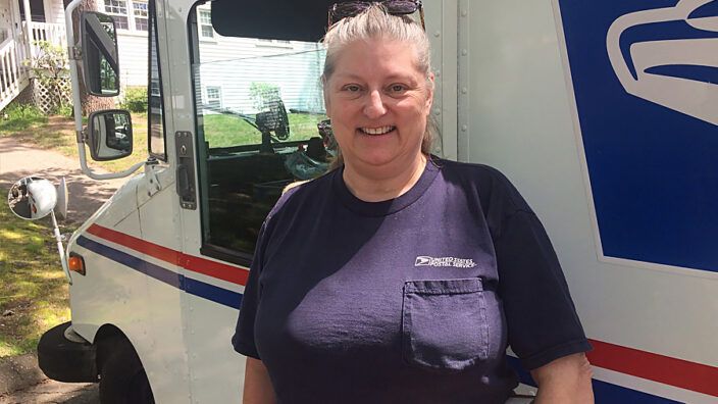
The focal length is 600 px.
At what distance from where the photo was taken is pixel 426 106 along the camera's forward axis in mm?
1390

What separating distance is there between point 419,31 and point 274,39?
101cm

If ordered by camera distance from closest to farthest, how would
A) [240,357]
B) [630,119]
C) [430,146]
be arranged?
[630,119], [430,146], [240,357]

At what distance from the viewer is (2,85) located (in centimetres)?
1399

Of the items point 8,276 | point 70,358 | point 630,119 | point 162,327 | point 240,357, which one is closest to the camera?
point 630,119

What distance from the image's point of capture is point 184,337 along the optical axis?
2.49 meters

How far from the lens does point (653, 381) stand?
49.7 inches

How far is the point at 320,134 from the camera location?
2215 millimetres

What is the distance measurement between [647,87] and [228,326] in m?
1.63

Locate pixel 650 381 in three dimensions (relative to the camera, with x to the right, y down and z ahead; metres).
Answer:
(0.61, 0.38, 1.27)

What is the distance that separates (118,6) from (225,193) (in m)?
14.4

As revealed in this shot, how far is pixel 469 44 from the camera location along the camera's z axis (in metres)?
1.52

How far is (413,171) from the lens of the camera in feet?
4.62

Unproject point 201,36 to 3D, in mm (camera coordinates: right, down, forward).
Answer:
(-593, -624, 2275)

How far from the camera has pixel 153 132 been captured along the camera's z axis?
2.62 m

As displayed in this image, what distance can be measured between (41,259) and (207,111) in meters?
5.79

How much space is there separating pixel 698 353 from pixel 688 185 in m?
0.34

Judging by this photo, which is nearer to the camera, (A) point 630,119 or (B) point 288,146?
(A) point 630,119

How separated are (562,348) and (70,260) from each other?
284 centimetres

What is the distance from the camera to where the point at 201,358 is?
7.95 feet

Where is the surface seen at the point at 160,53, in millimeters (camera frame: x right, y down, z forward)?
(-789, -590, 2404)

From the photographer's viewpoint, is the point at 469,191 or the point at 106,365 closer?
the point at 469,191

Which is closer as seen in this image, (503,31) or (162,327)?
(503,31)
